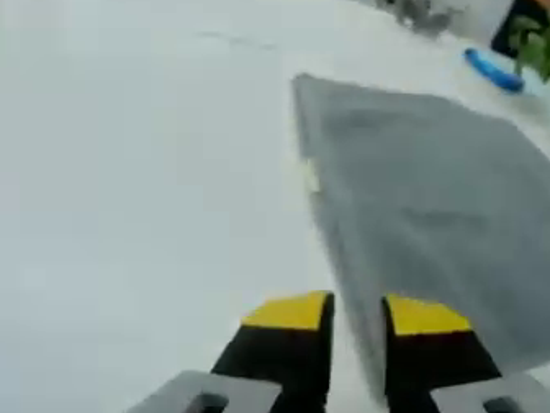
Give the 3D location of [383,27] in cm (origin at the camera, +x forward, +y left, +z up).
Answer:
(74.5, -25.8, 44.1)

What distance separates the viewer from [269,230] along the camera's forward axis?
0.22 metres

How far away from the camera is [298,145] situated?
0.946 feet

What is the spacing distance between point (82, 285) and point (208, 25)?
0.42 metres

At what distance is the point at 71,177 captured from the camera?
8.13 inches

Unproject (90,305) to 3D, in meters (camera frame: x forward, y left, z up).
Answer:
(0.155, 0.095, -0.053)

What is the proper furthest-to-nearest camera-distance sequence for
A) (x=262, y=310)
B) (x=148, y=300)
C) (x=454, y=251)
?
(x=454, y=251) > (x=148, y=300) > (x=262, y=310)

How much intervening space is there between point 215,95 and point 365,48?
1.181 ft

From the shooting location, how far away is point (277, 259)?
0.20 m

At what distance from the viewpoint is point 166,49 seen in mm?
369

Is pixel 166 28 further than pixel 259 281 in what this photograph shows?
Yes

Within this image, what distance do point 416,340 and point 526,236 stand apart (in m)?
0.26

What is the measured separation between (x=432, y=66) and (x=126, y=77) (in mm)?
553

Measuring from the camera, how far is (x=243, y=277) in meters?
0.19

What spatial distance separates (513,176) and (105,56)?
488 millimetres

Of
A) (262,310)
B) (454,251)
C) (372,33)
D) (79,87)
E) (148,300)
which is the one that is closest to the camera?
(262,310)

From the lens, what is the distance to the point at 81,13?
1.334 ft

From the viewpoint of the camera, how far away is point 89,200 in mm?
199

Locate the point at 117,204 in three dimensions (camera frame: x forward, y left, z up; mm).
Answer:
(203, 100, -2)

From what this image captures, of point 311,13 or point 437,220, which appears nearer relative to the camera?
point 437,220

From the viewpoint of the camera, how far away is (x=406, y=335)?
0.09m

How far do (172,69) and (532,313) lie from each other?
15.63 inches
